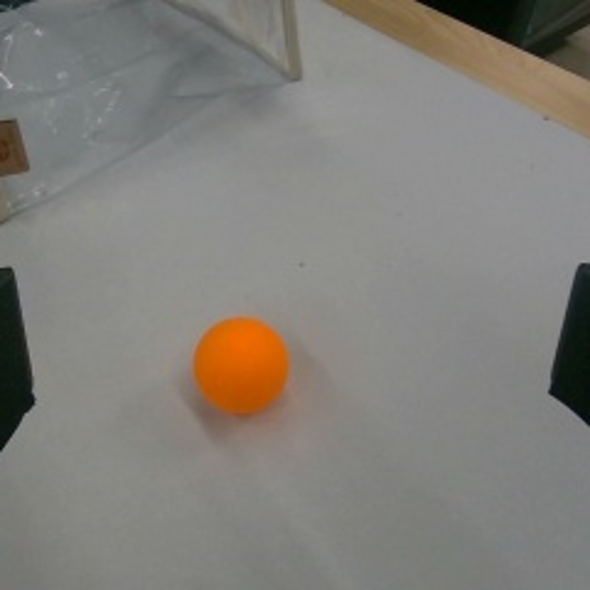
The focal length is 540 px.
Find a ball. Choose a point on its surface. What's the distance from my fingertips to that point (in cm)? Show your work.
Where the fingertips would meet: pixel (294, 325), depth ~ 11.2 cm
Ball: pixel (242, 365), depth ~ 20.9 cm
Forward = object depth - fingertip depth = 20.9 - 11.2 = 9.7 cm
Right of the fingertips ~ -1.3 cm
Down from the fingertips ~ 2.1 cm
Distance = sqrt(forward**2 + right**2 + down**2) = sqrt(9.7**2 + (-1.3)**2 + 2.1**2) = 10.0 cm
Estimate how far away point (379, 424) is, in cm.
22.8
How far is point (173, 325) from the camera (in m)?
0.263
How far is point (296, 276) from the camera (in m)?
0.280
